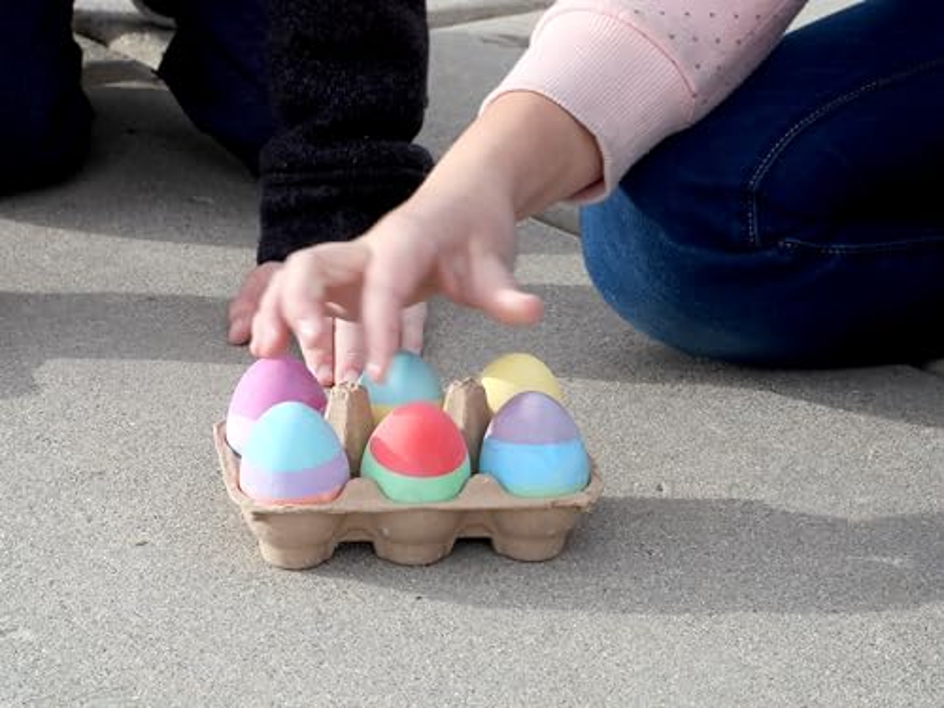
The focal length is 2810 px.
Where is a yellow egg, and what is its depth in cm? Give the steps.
Pixel: (518, 378)
Opposite edges: (482, 380), (554, 378)
Span in pixels = √((554 - 482)² + (380 - 378)²) = 72 px
Real span ≈ 3.2 cm
Depth = focal length · real span / span in pixels = 2810 · 3.2 / 72 = 124.9 cm
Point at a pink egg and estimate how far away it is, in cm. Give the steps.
Pixel: (269, 395)
Opposite edges: (227, 423), (308, 370)
Span in pixels = √((308 - 227)² + (423 - 370)²) = 97 px
Real span ≈ 4.2 cm
Depth = focal length · real span / span in pixels = 2810 · 4.2 / 97 = 121.7 cm
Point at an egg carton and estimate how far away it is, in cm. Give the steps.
Pixel: (406, 520)
Opposite edges: (229, 493), (595, 501)
Span in pixels = √((595 - 229)² + (501 - 493)²) = 366 px
Real span ≈ 15.6 cm
Depth = focal length · real span / span in pixels = 2810 · 15.6 / 366 = 119.8 cm
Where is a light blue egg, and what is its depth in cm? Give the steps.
Pixel: (291, 440)
Opposite edges: (246, 444), (337, 437)
Span in pixels = √((337 - 246)² + (444 - 437)²) = 91 px
Real span ≈ 3.8 cm
Depth = focal length · real span / span in pixels = 2810 · 3.8 / 91 = 117.3 cm
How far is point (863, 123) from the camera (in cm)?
137.7
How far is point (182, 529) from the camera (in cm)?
123.8
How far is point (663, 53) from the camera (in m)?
1.215
